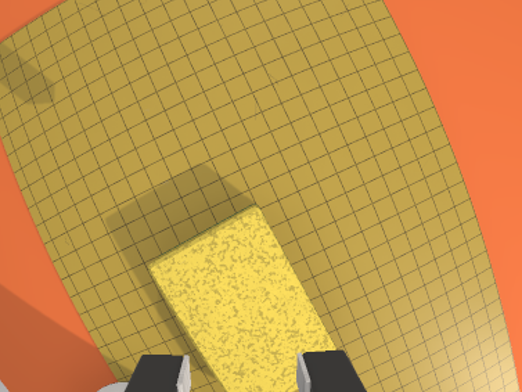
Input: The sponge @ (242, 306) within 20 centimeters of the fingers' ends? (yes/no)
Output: Yes
